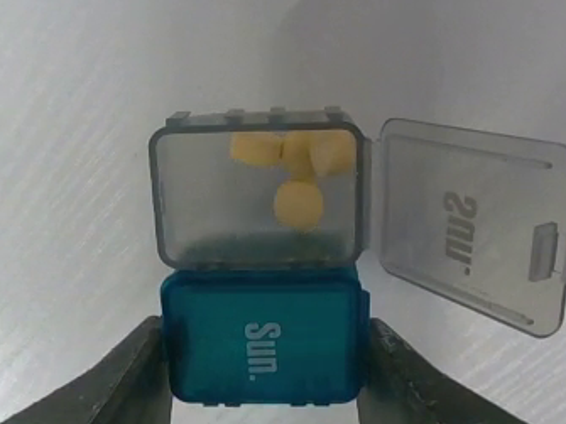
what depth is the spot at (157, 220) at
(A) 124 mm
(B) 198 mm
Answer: A
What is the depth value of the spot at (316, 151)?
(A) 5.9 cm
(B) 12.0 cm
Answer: B
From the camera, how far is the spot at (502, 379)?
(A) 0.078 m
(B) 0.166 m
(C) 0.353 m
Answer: B
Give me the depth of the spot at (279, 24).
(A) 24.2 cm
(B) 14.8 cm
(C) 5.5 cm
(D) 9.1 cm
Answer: B
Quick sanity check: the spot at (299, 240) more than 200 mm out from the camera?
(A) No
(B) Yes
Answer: A
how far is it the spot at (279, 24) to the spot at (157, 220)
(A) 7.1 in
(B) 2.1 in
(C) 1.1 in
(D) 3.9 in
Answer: B
